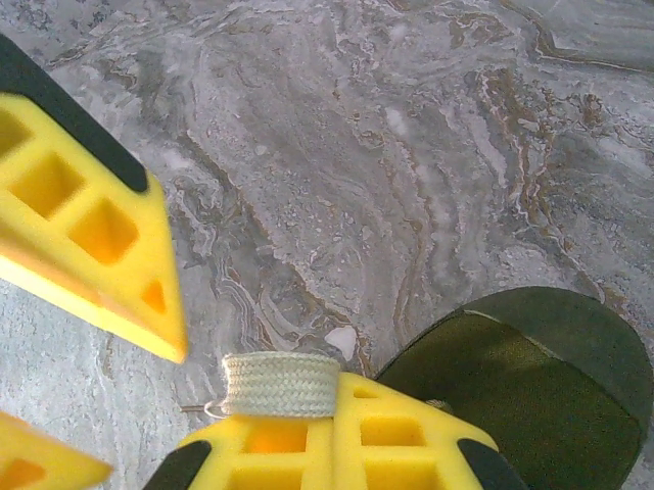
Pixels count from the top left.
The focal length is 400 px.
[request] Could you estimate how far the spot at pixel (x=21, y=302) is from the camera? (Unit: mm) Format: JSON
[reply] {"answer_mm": 322}
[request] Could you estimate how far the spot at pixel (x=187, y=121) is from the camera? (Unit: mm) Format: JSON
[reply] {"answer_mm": 378}
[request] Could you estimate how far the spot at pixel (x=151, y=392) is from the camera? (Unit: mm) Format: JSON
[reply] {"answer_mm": 260}
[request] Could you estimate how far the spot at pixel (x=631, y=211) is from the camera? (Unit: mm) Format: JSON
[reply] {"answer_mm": 242}
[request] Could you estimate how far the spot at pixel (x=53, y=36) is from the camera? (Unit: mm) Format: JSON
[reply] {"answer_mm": 523}
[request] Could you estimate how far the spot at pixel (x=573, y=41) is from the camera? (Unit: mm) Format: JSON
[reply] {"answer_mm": 314}
